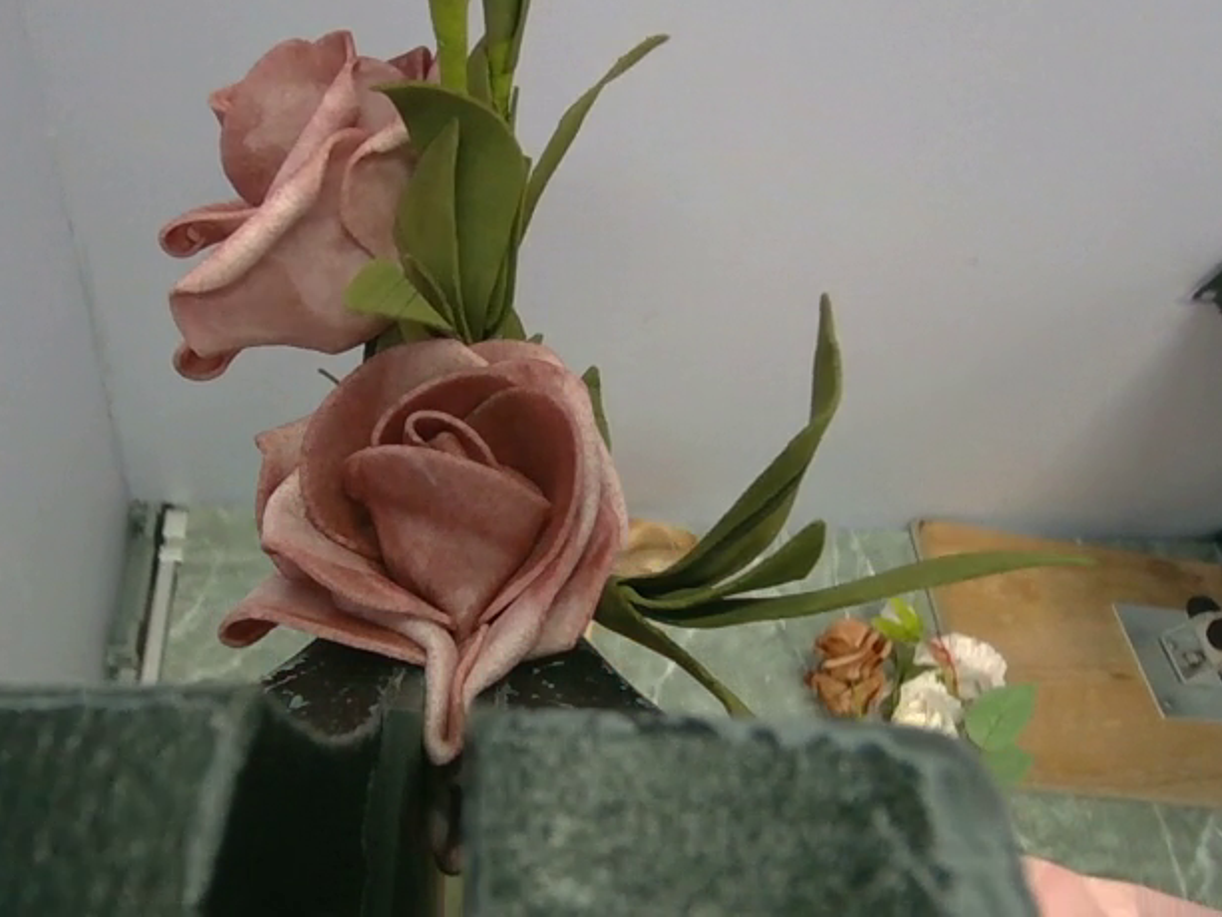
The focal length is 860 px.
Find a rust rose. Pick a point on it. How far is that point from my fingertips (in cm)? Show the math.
Where the fingertips would meet: pixel (478, 545), depth ≈ 14.9 cm
Rust rose: pixel (443, 513), depth ≈ 9.3 cm
Forward = object depth − fingertip depth = 9.3 − 14.9 = -5.6 cm
Right of the fingertips ≈ -0.2 cm
Down from the fingertips ≈ -1.0 cm
Straight-line distance = √(forward² + right² + down²) = √((-5.6)² + (-0.2)² + (-1.0)²) = 5.7 cm
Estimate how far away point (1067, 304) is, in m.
0.535
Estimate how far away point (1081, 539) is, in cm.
78.1
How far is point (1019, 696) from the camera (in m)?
0.554
